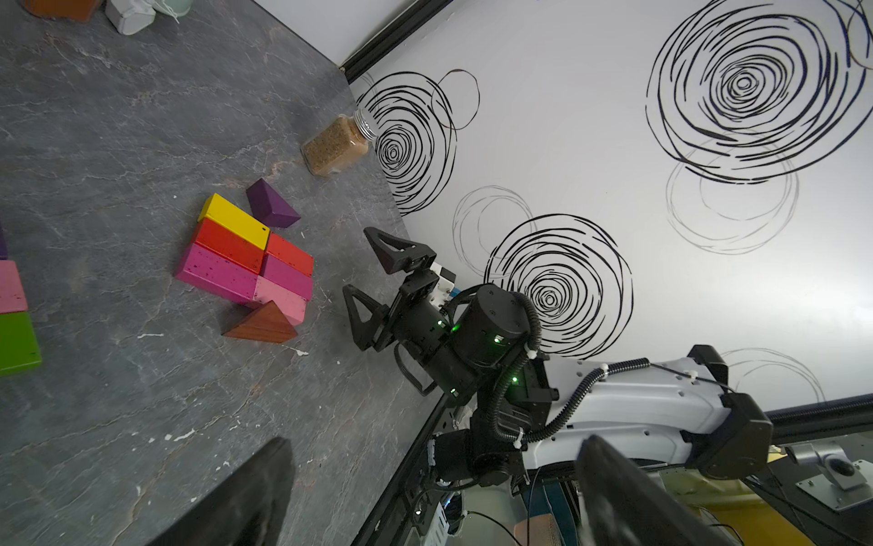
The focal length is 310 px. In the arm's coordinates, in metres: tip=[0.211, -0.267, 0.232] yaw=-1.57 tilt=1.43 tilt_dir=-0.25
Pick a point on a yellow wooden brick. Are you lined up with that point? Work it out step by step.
Yellow wooden brick: pixel (219, 209)
Going straight down, the gripper lands at: (96, 529)
Offset right in the image ≈ -0.058 m (measured in the arm's xy plane; from this camera angle, the point appears right of the landing spot)
Offset up in the image ≈ 0.224 m
Image right, in the arm's axes = (cos(yaw), sin(yaw)) = (cos(-1.57), sin(-1.57)) = (0.001, -1.000)
Image up, in the arm's axes = (-sin(yaw), cos(yaw)) = (1.000, 0.001)
Move = offset right × image right + offset up × image up = -0.058 × (0.001, -1.000) + 0.224 × (1.000, 0.001) = (0.224, 0.058) m
New position = tip + move = (0.211, -0.267) + (0.224, 0.058) = (0.435, -0.209) m
Distance to move = √(0.224² + 0.058²) = 0.231 m
Lined up (within 0.02 m)? 0.231 ≥ 0.02, so no
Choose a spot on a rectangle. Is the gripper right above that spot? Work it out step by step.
Rectangle: pixel (277, 270)
Going straight down, the gripper lands at: (96, 529)
Offset right in the image ≈ 0.017 m
Offset up in the image ≈ 0.214 m
Image right, in the arm's axes = (cos(yaw), sin(yaw)) = (cos(-1.57), sin(-1.57)) = (0.001, -1.000)
Image up, in the arm's axes = (-sin(yaw), cos(yaw)) = (1.000, 0.001)
Move = offset right × image right + offset up × image up = 0.017 × (0.001, -1.000) + 0.214 × (1.000, 0.001) = (0.214, -0.017) m
New position = tip + move = (0.211, -0.267) + (0.214, -0.017) = (0.425, -0.284) m
Distance to move = √(0.214² + (-0.017)²) = 0.215 m
Lined up (within 0.02 m)? 0.215 ≥ 0.02, so no
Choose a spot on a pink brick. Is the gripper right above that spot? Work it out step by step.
Pink brick: pixel (207, 271)
Going straight down, the gripper lands at: (96, 529)
Offset right in the image ≈ -0.035 m (measured in the arm's xy plane; from this camera angle, the point appears right of the landing spot)
Offset up in the image ≈ 0.162 m
Image right, in the arm's axes = (cos(yaw), sin(yaw)) = (cos(-1.57), sin(-1.57)) = (0.001, -1.000)
Image up, in the arm's axes = (-sin(yaw), cos(yaw)) = (1.000, 0.001)
Move = offset right × image right + offset up × image up = -0.035 × (0.001, -1.000) + 0.162 × (1.000, 0.001) = (0.162, 0.035) m
New position = tip + move = (0.211, -0.267) + (0.162, 0.035) = (0.373, -0.232) m
Distance to move = √(0.162² + 0.035²) = 0.166 m
Lined up (within 0.02 m)? 0.166 ≥ 0.02, so no
